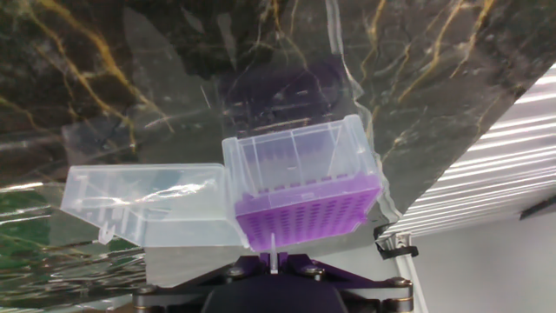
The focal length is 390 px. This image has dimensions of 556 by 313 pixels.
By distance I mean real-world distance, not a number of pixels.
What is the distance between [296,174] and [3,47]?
0.459 feet

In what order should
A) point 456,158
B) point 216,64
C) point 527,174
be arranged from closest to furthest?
point 216,64, point 456,158, point 527,174

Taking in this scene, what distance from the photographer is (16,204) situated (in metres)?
0.246

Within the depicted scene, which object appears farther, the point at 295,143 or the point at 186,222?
the point at 186,222

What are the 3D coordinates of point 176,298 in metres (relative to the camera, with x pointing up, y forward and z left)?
(-0.042, 0.113, 0.030)

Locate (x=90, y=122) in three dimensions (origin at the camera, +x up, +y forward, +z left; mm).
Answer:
(14, 178, 85)

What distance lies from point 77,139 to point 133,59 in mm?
67

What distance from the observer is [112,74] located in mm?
150

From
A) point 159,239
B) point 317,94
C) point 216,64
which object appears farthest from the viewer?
point 159,239

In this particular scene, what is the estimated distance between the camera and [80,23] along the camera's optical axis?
0.125m

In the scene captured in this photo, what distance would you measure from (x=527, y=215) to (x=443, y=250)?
170mm

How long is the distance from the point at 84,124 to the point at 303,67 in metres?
0.102

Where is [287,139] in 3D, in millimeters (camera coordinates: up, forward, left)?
(8, 226, -4)

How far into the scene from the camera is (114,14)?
0.408ft

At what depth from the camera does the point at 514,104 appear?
25.8 centimetres

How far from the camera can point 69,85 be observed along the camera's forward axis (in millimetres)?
152

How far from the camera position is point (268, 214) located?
8.43 inches

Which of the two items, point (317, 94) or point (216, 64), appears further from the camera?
point (317, 94)

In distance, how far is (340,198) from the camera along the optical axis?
0.703ft

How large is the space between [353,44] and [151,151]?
0.122 metres

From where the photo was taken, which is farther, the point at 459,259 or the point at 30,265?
the point at 459,259

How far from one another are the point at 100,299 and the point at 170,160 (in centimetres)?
59.3

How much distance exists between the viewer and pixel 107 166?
220mm
